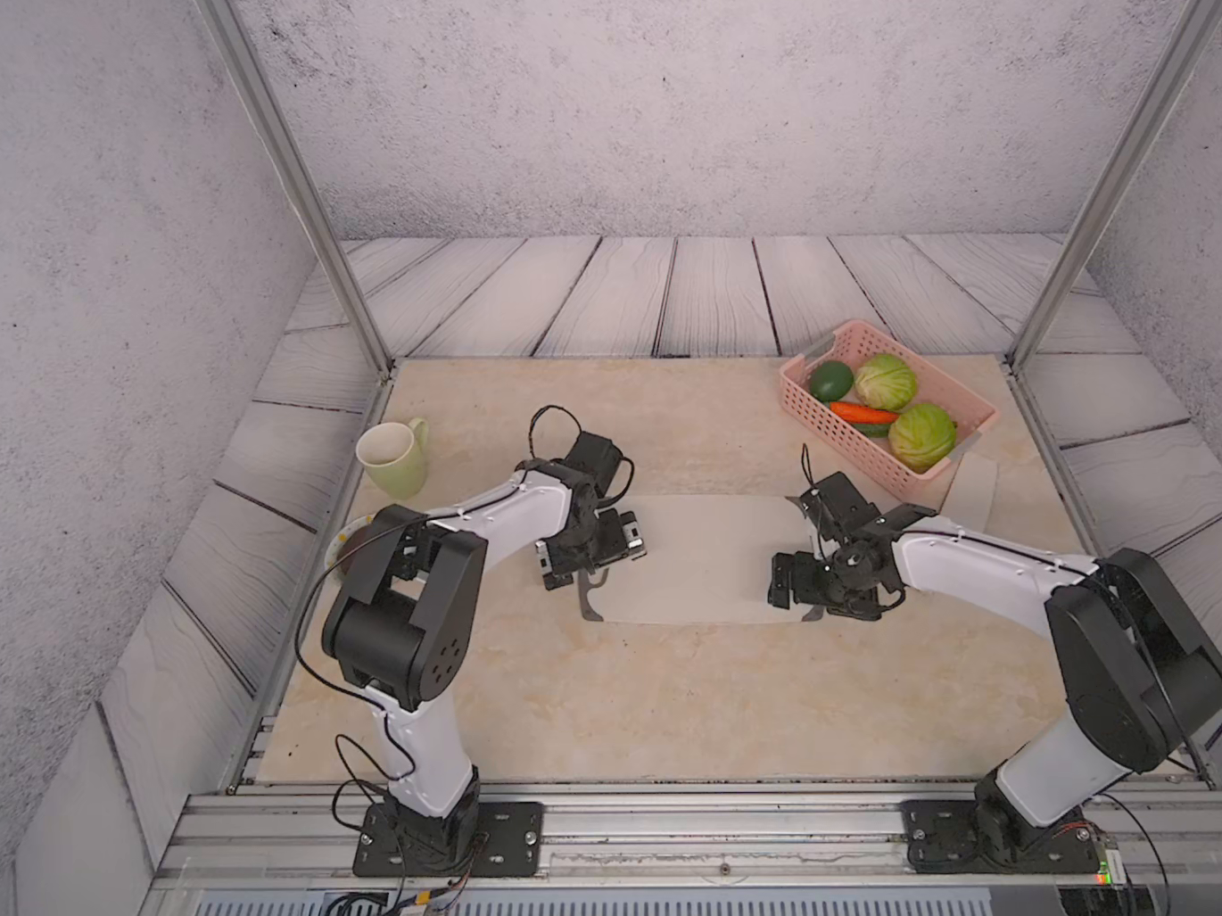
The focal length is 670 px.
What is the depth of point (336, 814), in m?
0.735
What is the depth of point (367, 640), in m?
0.500
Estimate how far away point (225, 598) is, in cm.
83.4
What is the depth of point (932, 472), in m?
0.976
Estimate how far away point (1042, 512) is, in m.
1.032
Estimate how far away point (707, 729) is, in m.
0.827
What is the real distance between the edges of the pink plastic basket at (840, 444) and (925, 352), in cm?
23.2
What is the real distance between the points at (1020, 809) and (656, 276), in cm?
85.8
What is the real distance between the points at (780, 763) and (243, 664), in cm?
69.6
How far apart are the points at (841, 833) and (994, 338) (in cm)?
88.0
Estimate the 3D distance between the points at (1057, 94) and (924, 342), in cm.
45.5
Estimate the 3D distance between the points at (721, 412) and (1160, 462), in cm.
63.5
